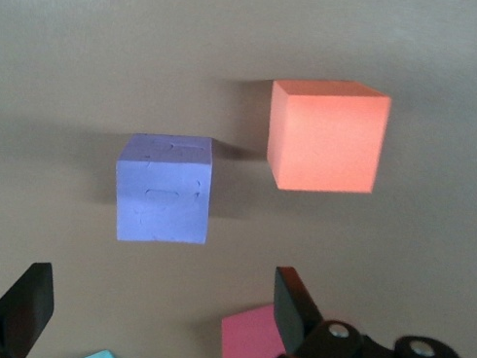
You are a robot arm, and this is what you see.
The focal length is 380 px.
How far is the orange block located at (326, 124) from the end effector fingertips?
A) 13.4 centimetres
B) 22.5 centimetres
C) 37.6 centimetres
A
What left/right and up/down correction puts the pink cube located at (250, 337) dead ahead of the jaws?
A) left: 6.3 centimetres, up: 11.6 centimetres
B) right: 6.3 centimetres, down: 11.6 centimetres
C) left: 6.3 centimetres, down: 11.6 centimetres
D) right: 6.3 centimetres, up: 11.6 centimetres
B
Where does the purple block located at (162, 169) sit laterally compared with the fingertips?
Left: 0.6 centimetres
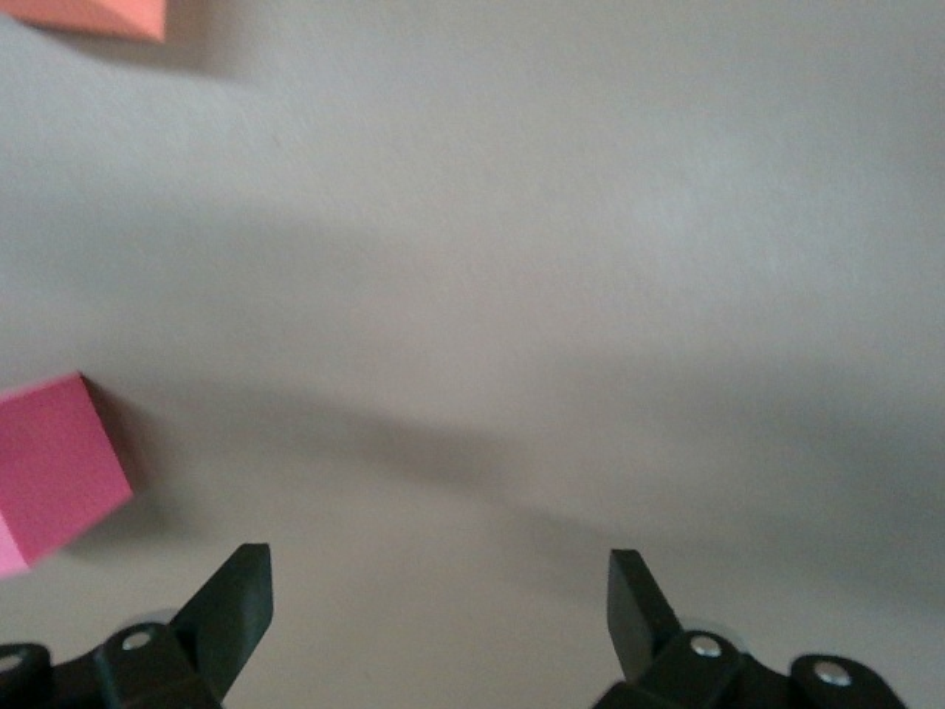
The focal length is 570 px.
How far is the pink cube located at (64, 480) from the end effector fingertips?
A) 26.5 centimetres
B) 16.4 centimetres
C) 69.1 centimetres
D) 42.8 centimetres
B
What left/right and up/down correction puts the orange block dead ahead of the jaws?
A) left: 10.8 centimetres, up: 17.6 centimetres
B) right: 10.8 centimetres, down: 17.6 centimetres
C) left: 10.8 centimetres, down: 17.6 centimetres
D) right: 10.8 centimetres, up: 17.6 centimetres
A
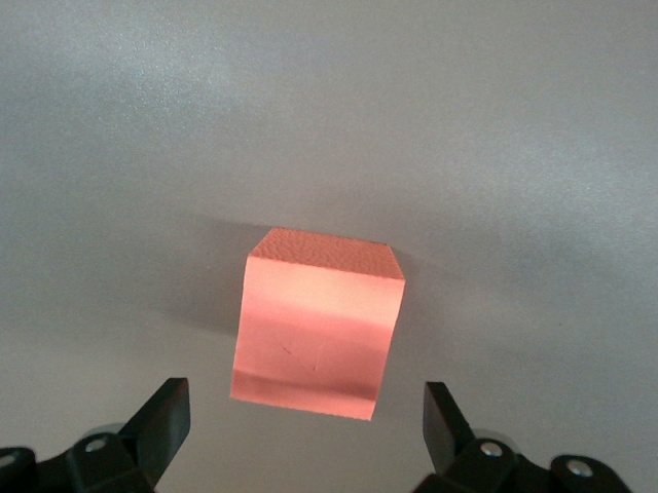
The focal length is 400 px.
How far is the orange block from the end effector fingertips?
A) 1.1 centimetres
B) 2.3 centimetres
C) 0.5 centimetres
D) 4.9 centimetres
D
